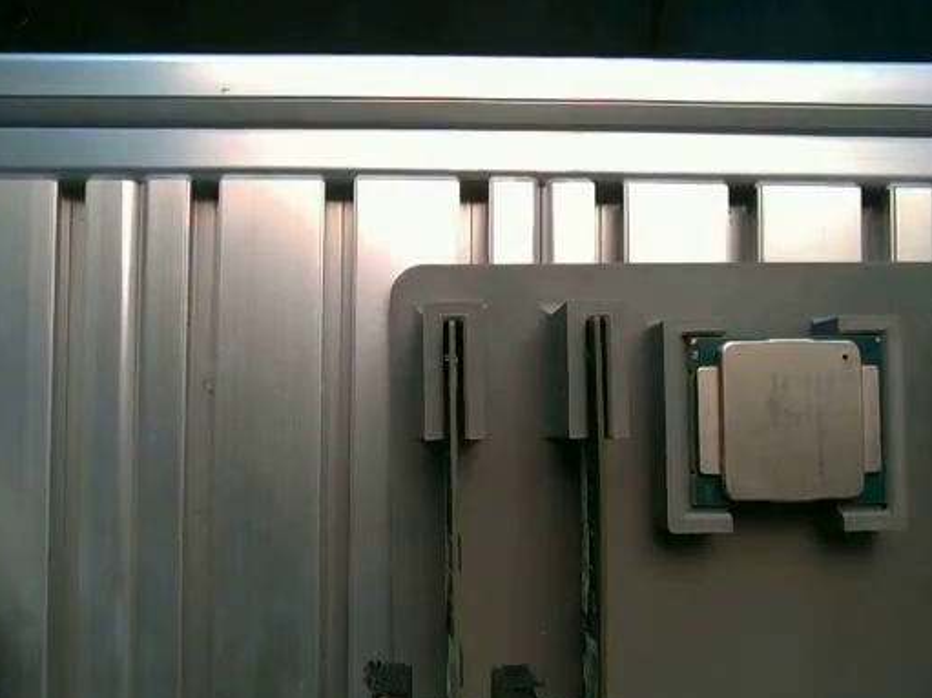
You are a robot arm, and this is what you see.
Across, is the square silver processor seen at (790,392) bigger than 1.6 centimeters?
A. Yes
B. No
A
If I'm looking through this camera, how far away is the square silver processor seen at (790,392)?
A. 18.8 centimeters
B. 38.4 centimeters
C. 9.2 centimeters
A
